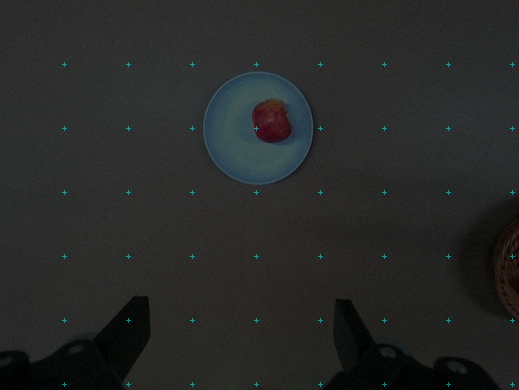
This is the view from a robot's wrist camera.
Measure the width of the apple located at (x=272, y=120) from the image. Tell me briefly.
Around 0.058 meters across.
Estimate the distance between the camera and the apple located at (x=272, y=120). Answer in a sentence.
I'd say 0.508 meters.
